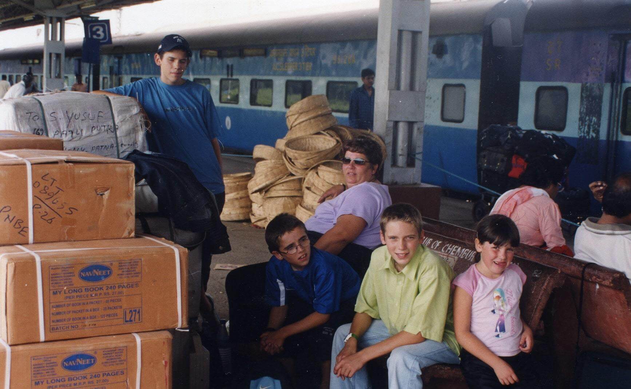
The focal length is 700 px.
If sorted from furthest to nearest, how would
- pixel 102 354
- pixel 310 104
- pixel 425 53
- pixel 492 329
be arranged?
pixel 310 104 → pixel 425 53 → pixel 492 329 → pixel 102 354

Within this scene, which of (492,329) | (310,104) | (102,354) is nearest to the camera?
(102,354)

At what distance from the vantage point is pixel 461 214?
9422mm

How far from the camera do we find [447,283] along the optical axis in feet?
10.1

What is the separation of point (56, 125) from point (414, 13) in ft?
12.6

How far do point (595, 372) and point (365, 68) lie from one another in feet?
28.4

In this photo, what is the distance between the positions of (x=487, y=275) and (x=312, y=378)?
3.83ft

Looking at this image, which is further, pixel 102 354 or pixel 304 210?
pixel 304 210

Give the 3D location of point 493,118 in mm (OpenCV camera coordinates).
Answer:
(2435, -1037, 9586)

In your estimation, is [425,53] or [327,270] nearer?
[327,270]

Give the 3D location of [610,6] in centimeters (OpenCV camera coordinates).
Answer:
(334, -213, 794)

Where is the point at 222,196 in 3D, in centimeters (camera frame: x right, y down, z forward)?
(-59, 1, 441)

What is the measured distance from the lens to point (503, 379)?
112 inches

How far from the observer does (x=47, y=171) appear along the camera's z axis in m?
2.49

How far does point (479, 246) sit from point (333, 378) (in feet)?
2.97

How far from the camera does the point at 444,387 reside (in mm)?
2967

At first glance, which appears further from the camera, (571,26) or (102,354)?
(571,26)

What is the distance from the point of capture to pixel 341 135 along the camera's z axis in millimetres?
7758

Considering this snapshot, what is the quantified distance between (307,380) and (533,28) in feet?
22.1

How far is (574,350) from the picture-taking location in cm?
321

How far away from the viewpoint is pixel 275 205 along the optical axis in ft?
25.8

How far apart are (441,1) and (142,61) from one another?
1072 centimetres

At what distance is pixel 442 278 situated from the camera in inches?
120
